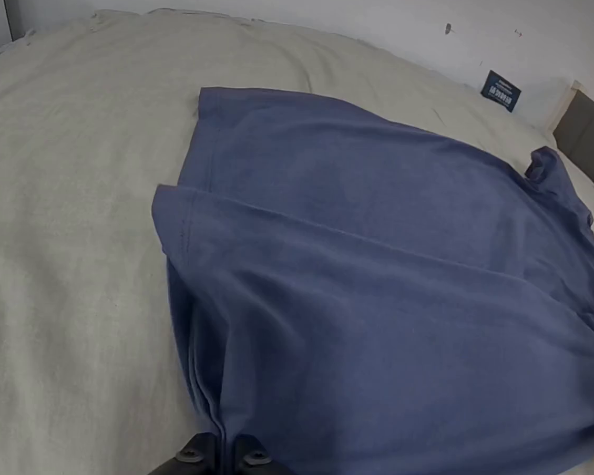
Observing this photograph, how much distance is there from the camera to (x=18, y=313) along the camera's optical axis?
96 mm

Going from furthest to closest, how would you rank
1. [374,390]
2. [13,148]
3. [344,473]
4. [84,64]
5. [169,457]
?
[84,64]
[13,148]
[374,390]
[344,473]
[169,457]

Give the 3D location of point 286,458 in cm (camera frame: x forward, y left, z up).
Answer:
(11.6, 0.0, -10.4)

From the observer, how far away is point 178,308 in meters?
0.131

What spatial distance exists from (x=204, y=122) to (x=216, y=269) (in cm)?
14.4

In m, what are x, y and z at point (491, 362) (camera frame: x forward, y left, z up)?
(0.181, -0.148, -0.080)

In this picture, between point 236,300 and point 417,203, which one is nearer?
point 236,300

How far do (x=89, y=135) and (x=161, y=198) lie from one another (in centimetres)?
10.8

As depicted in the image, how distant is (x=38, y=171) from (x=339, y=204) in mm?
226

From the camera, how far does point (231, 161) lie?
0.742 ft

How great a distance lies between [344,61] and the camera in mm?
474

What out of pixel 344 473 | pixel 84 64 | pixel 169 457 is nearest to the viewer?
pixel 169 457

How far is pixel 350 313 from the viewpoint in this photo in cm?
16.9

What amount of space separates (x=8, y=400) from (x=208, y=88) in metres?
0.301

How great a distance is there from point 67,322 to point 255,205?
138mm

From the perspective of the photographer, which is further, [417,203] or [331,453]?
[417,203]

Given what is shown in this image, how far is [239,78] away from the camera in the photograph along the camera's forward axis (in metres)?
0.309

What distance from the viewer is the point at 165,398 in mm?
98

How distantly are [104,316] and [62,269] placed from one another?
0.039 metres

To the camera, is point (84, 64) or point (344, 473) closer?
point (344, 473)

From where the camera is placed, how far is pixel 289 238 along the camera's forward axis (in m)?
0.188

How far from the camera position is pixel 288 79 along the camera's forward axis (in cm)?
33.3

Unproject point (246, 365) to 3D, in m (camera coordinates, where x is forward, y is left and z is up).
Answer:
(0.131, 0.023, -0.060)
